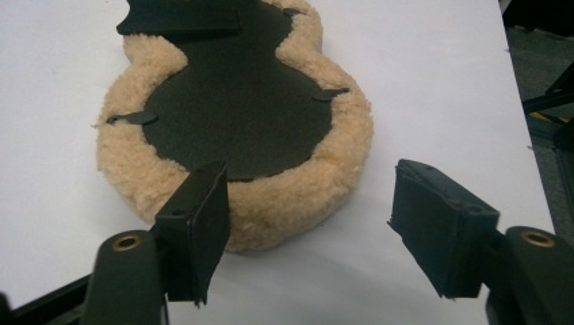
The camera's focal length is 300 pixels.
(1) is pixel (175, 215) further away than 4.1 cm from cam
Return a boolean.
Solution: true
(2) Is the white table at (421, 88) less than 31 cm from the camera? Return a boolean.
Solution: true
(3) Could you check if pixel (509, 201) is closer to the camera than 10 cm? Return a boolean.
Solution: false
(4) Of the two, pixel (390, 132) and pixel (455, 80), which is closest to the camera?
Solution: Pixel (390, 132), it seems.
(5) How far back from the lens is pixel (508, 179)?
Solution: It's 17.6 cm away.
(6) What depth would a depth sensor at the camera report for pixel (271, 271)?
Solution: About 13.5 cm from the camera.
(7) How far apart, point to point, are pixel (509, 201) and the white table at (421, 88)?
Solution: Approximately 9.5 cm.
